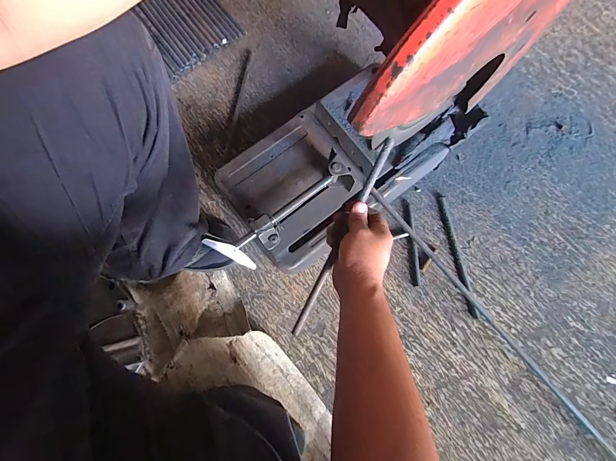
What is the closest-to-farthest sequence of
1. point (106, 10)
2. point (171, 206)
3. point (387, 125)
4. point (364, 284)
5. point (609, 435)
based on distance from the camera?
point (106, 10) → point (387, 125) → point (364, 284) → point (171, 206) → point (609, 435)

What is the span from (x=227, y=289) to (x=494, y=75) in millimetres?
570

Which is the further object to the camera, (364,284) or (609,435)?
(609,435)

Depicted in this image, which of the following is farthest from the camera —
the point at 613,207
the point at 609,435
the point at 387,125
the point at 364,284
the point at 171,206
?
the point at 613,207

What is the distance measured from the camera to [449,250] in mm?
684

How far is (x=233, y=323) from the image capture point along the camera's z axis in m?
0.626

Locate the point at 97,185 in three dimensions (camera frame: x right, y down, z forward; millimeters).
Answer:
(-221, -48, 340)

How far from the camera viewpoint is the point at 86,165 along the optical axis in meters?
0.326

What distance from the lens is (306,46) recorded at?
0.788 m

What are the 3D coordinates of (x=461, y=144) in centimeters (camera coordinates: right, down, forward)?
(35.0, -19.7, 73.8)

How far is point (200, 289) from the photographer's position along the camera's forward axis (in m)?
0.654

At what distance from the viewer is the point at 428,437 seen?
251 mm

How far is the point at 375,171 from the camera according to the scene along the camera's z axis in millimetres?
428

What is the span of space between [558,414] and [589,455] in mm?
81

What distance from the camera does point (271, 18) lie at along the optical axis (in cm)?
80.1

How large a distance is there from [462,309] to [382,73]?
0.553 metres

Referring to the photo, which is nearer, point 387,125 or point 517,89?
point 387,125

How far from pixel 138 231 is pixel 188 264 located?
0.437ft

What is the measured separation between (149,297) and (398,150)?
0.574 m

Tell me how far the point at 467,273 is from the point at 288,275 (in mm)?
374

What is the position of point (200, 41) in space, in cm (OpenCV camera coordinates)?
(-25.2, -44.2, 75.5)

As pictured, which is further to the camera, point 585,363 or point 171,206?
point 585,363

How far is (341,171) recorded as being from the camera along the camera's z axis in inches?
23.14
